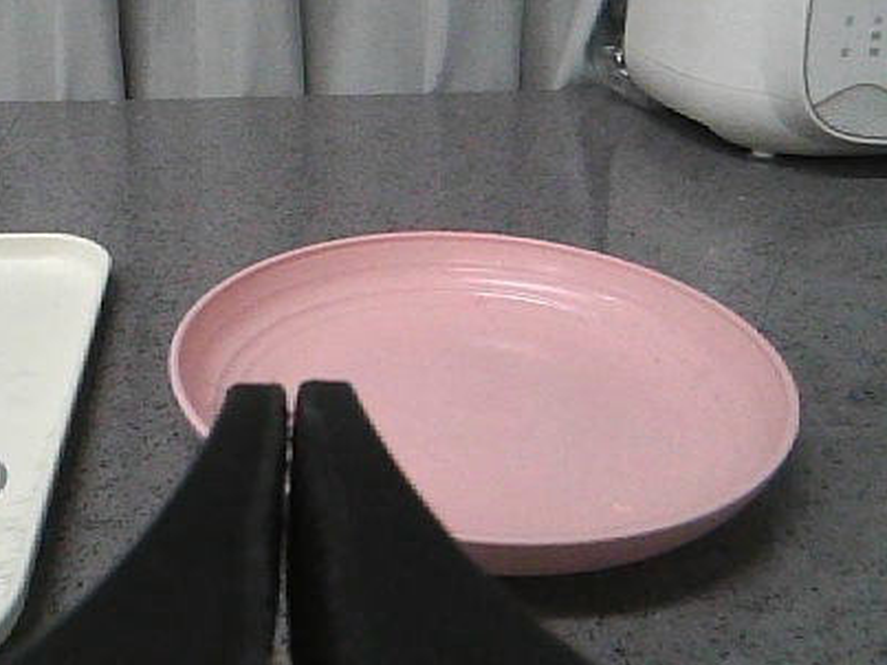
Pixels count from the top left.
To get my fingers lined up with the pink plate at [573, 406], which way and how far do I move sideways?
=> right: 0.10 m
How far from the camera would you say the pink plate at [573, 406] is?
=> 0.37 m
